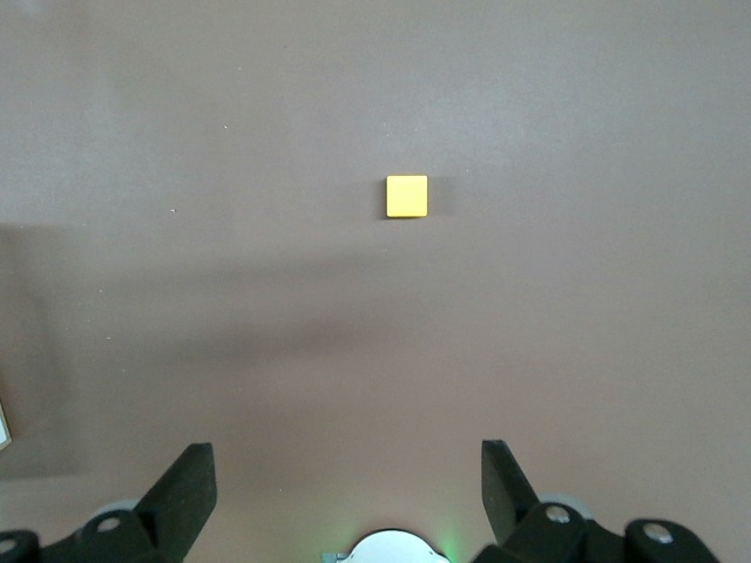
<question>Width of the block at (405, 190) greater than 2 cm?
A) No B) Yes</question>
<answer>B</answer>
